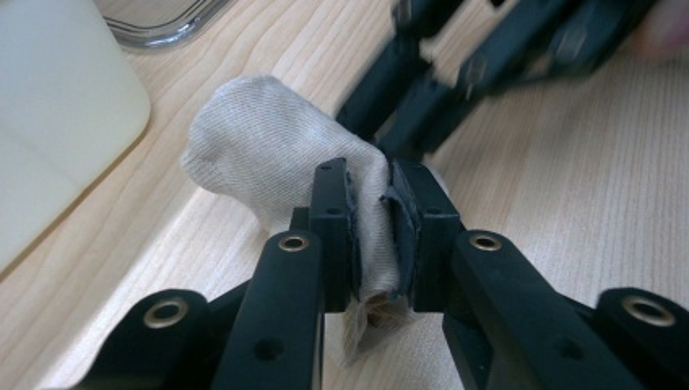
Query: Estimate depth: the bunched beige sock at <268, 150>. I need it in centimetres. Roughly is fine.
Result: 9 centimetres
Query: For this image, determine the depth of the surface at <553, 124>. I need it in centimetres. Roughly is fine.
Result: 16 centimetres
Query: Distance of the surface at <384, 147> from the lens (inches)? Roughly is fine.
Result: 5 inches
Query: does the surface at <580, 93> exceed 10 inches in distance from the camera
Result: no
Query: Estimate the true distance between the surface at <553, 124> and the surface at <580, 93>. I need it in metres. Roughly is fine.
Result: 0.03 metres
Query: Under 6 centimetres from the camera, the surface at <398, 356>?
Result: no
